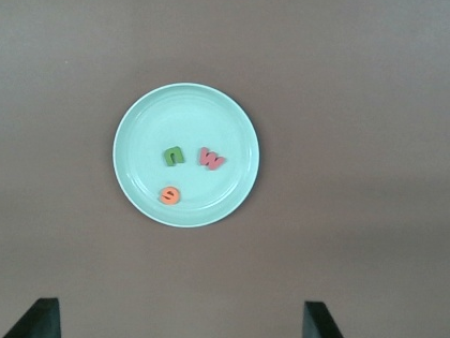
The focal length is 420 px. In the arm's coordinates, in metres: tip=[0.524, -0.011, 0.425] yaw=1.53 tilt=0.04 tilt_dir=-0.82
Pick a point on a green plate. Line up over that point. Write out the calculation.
Green plate: pixel (145, 131)
Spot straight below the gripper: (210, 158)
Error right in the image ≈ -0.090 m
Error up in the image ≈ 0.039 m
Image right, in the arm's axes = (cos(yaw), sin(yaw)) = (cos(1.53), sin(1.53)) = (0.041, 0.999)
Image up, in the arm's axes = (-sin(yaw), cos(yaw)) = (-0.999, 0.041)
Move = error right × image right + error up × image up = -0.090 × (0.041, 0.999) + 0.039 × (-0.999, 0.041) = (-0.043, -0.088) m
Target = tip + move = (0.524, -0.011) + (-0.043, -0.088) = (0.481, -0.099) m
Distance to move = √((-0.043)² + (-0.088)²) = 0.098 m
Already lined up (within 0.02 m)? 0.098 ≥ 0.02, so no
